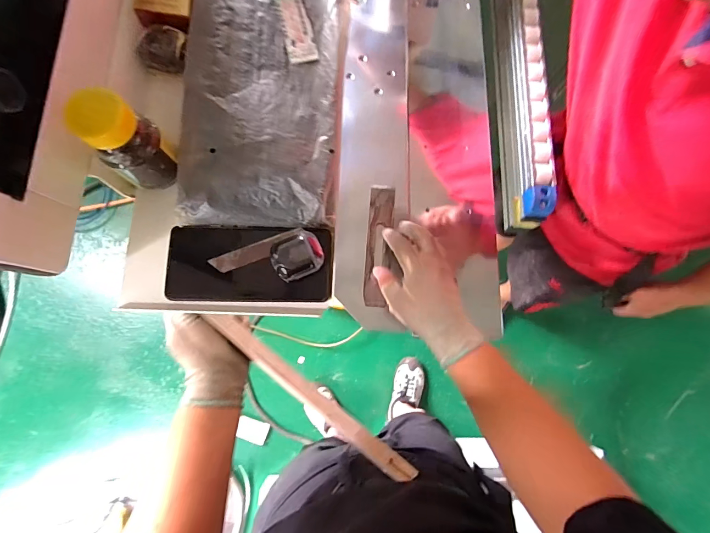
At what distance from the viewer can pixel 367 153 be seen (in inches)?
44.24

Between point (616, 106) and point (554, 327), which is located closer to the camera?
point (616, 106)

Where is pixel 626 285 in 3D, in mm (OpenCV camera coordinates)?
(548, 39, 694)

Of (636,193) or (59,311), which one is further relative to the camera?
(59,311)

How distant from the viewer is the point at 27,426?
1.398m

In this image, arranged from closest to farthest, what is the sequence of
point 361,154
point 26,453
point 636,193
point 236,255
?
point 236,255 < point 636,193 < point 361,154 < point 26,453

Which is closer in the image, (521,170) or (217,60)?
(217,60)

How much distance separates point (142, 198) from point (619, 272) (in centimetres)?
81.3

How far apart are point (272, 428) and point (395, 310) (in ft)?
3.928

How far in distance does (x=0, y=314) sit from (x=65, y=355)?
1.064 ft

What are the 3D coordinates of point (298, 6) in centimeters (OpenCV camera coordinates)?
(-6.3, -29.6, 39.9)

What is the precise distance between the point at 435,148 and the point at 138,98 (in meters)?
0.676

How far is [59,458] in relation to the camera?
4.634ft

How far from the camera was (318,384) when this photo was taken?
1.438m

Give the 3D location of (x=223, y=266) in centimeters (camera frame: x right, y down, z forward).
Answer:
(-13.4, 0.0, 36.1)

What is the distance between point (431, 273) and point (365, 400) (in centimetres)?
118.0

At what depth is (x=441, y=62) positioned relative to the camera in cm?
63.3

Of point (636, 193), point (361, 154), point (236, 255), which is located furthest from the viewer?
point (361, 154)

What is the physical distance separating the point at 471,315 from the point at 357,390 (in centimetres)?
74.3

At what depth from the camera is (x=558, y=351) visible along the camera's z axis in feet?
5.032

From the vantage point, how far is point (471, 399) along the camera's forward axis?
0.388m

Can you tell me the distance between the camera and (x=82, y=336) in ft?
4.713

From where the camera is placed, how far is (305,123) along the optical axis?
0.373 metres
